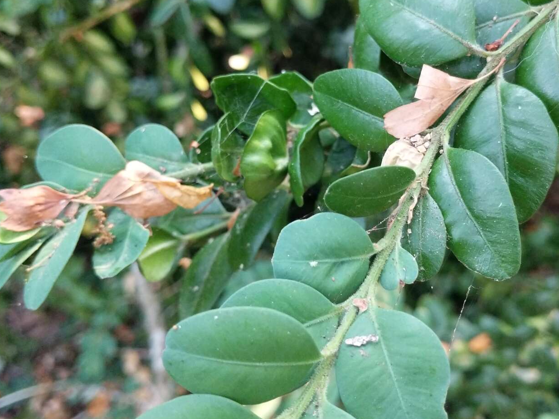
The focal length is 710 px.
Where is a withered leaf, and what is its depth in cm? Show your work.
Pixel: (149, 192)
Opposite edges: (100, 189), (208, 196)
Size in the image = sqrt((208 - 100)^2 + (196 - 189)^2) = 108 px
Actual size: about 2.1 cm
Distance = focal length * actual size / size in the image = 710 * 2.1 / 108 = 13.8 cm
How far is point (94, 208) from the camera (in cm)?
13.4
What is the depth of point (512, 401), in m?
0.30
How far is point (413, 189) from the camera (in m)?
0.12
